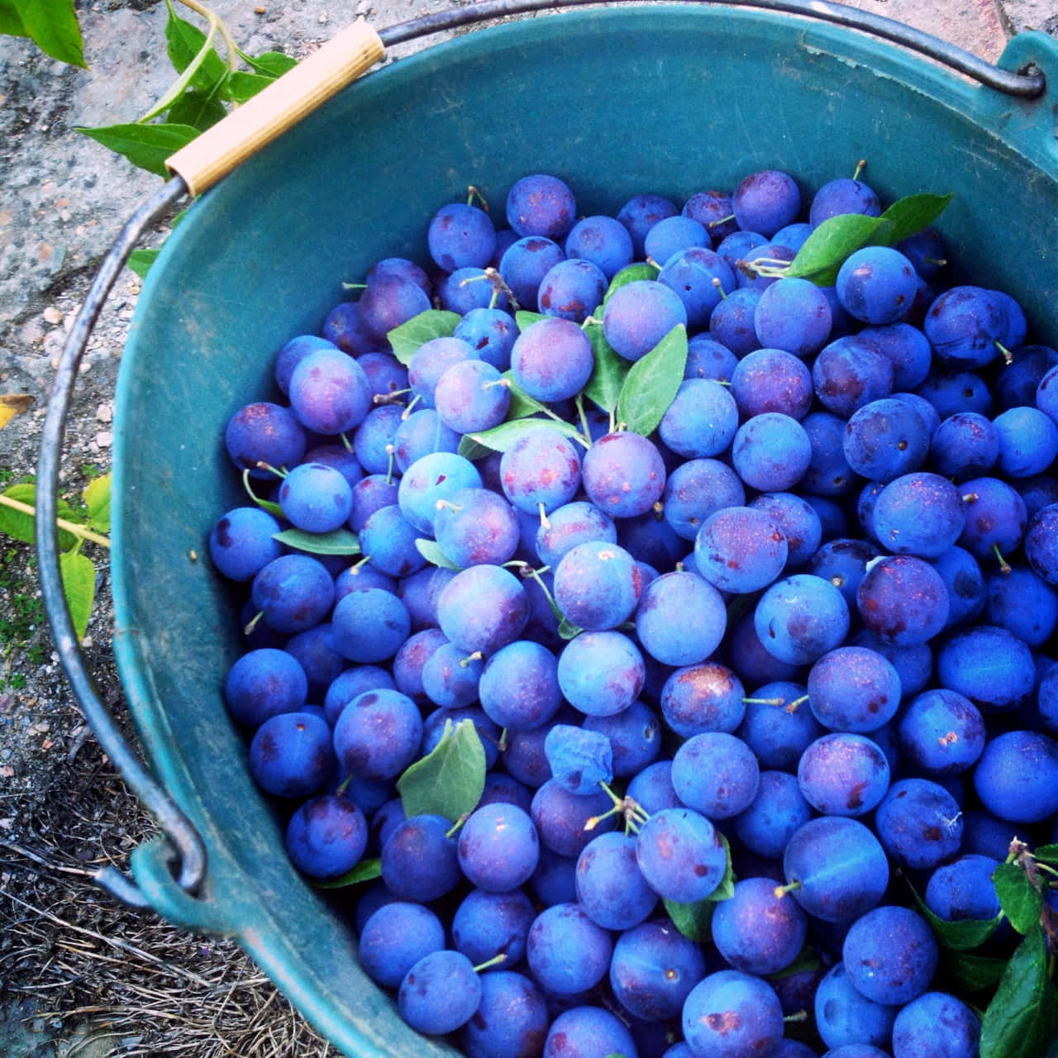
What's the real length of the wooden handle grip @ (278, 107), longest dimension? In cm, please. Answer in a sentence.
The true length of the wooden handle grip @ (278, 107), not its pixel size, is 8.7 centimeters.

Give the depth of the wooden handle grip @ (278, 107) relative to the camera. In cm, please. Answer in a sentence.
The wooden handle grip @ (278, 107) appears at a camera distance of 52.4 centimeters.

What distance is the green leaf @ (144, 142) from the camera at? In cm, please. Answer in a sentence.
The depth of the green leaf @ (144, 142) is 57.7 centimeters.

